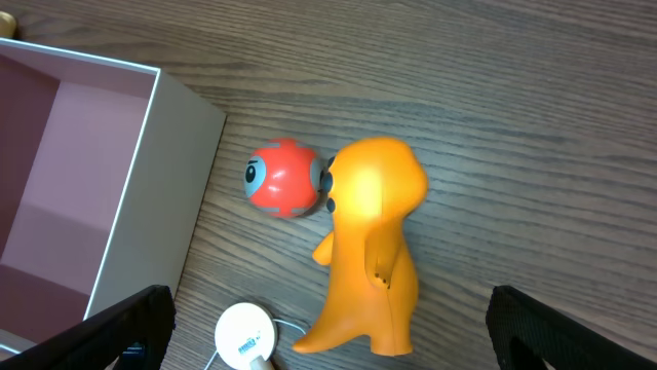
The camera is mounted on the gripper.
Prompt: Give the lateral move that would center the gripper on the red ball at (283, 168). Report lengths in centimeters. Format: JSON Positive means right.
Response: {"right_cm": -2.9}

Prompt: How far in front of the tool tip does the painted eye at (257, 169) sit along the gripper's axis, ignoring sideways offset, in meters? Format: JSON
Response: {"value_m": 0.139}

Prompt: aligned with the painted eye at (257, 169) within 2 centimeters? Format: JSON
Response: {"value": false}

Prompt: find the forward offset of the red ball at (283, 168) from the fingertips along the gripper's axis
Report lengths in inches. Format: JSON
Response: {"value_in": 5.4}

